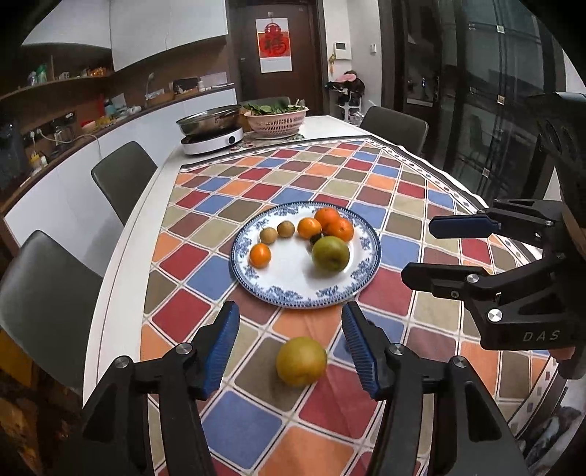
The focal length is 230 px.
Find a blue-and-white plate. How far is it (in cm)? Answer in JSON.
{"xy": [292, 281], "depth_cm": 29.1}
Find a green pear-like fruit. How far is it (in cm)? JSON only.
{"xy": [330, 253], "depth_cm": 27.2}
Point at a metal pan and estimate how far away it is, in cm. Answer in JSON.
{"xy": [216, 119], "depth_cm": 65.7}
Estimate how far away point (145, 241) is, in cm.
38.9
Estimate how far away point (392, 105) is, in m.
1.580
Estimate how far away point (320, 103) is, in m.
2.087
